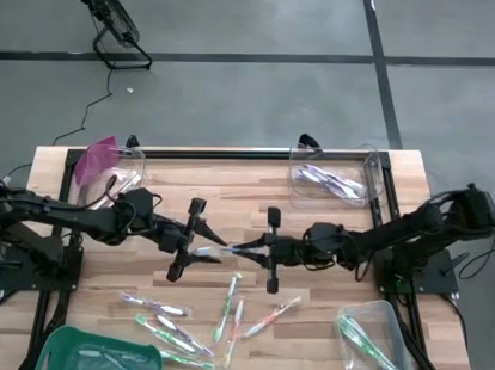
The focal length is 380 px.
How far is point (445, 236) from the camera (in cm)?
76.9
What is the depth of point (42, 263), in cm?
89.1
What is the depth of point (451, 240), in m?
0.77
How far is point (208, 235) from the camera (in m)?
0.79
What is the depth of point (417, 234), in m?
0.72
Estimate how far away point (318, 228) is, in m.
0.75
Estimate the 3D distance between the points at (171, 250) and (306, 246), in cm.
28.8
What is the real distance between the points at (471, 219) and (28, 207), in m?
0.80
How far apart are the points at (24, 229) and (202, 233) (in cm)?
38.2
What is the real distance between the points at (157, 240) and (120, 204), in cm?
11.1
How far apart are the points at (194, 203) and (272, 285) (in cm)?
23.5
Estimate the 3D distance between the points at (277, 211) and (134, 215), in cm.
30.6
